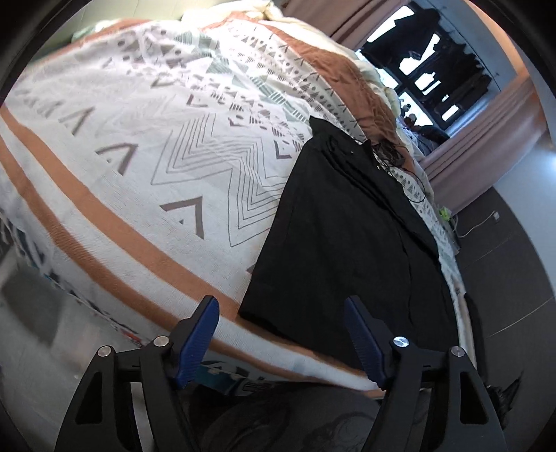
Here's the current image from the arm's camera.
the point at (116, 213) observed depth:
11.4 centimeters
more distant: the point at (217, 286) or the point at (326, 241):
The point at (326, 241)
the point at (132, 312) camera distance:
10.7 centimeters
